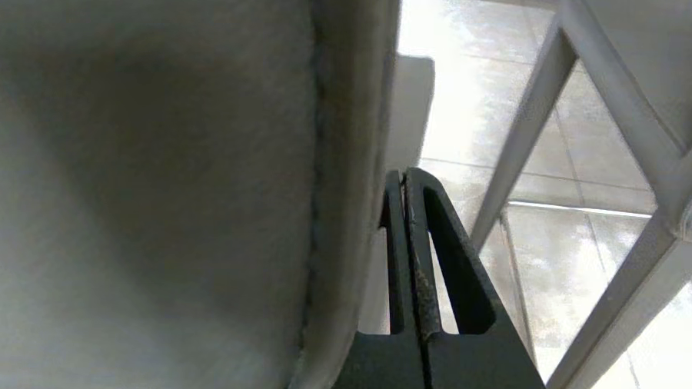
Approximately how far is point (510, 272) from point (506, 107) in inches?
23.58

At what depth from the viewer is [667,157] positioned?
0.39 m

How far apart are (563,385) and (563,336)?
36.4 centimetres

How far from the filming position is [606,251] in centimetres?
105.3

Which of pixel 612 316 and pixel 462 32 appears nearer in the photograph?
pixel 612 316

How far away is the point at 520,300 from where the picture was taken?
95.0cm

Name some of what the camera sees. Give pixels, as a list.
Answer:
- backrest (100,155)

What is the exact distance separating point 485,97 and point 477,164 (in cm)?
30.7

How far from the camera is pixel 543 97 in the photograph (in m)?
0.68

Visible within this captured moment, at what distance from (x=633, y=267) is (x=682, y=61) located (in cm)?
21.3

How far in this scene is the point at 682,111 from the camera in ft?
1.37

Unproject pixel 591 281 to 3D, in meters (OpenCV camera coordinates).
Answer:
(0.501, 0.178, 0.993)

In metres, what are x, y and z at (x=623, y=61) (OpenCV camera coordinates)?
(0.271, -0.131, 0.478)

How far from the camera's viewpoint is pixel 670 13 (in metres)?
0.56

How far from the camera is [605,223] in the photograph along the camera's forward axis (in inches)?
43.87

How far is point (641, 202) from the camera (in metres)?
1.17

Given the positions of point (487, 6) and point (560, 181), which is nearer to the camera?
point (560, 181)
